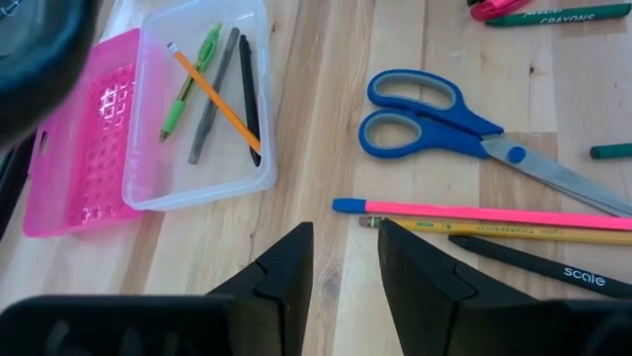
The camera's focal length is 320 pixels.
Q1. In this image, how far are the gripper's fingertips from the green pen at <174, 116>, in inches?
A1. Roughly 10.4 inches.

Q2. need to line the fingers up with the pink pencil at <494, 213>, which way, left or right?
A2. Right.

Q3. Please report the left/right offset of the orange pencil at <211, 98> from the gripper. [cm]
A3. 11.1 centimetres left.

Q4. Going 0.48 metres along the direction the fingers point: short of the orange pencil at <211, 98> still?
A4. No.

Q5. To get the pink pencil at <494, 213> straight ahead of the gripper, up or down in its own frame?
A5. Down.

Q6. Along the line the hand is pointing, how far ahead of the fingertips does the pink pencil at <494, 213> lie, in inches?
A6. Roughly 3.5 inches.

